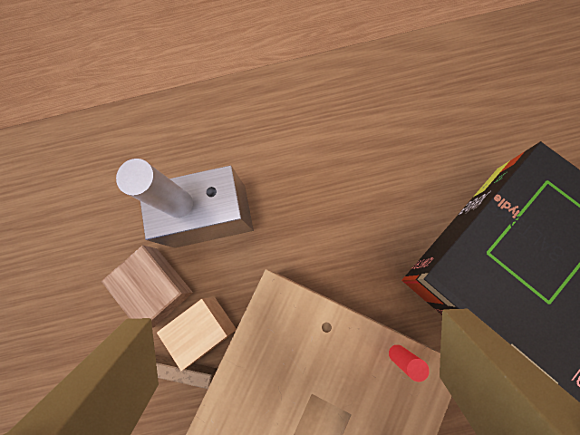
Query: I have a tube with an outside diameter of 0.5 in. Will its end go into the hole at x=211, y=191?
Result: No.
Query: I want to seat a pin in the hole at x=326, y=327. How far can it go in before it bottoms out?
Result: Roughly 0.2 in.
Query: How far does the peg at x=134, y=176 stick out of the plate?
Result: Roughly 2.5 in.
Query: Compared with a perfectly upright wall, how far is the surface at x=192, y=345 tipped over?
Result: Roughly 90 degrees.
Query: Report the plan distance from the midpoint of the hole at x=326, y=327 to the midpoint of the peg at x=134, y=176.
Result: Roughly 4.9 in.
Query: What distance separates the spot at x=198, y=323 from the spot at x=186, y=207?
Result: Roughly 3.2 in.
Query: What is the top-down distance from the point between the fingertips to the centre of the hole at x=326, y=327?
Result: Roughly 0.6 in.
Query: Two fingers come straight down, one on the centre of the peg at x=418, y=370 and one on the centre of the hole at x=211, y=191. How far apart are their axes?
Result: Roughly 6.0 in.
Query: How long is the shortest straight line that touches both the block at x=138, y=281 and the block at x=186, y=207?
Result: Roughly 0.4 in.
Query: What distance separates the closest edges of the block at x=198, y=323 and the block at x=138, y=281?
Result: Roughly 0.4 in.
